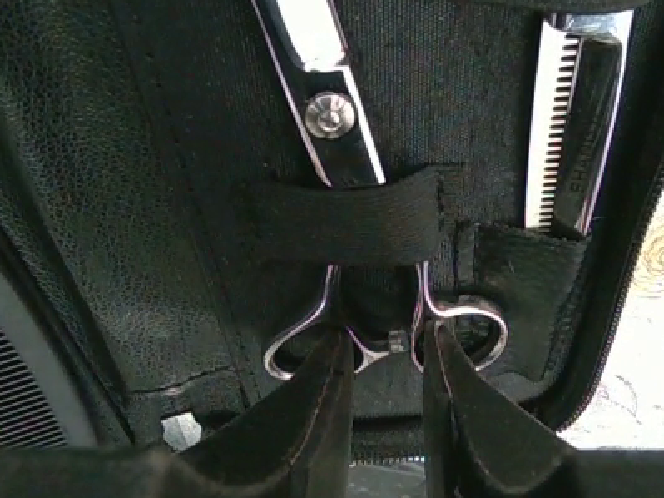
Operator: Say the depth of the surface at <198, 122>. In centimetres, please. Roughly is fine.
Robot: 11cm.
Operator: How far is the surface at <197, 297> located from the surface at <661, 328>? In centimetres, please. Roughly is fine.
Robot: 12cm.
Operator: From the camera's point of view, which is nearer: the surface at <52, 117> or the surface at <127, 317>?
Robot: The surface at <52, 117>.
Operator: How far is the surface at <303, 9> from me, looking through this camera? In centimetres, please. Roughly is fine.
Robot: 9cm.
Operator: What's the distance from my viewpoint to the surface at <197, 297>? In centimetres, please. Roughly is fine.
Robot: 14cm.
Operator: Judging by depth only, is the surface at <661, 328> nearer to the viewer than the surface at <578, 235>? (Y/N)
Robot: N.
Operator: what is distance between the surface at <303, 9> and the surface at <198, 122>
In centimetres, please. Roughly is fine.
Robot: 3cm.
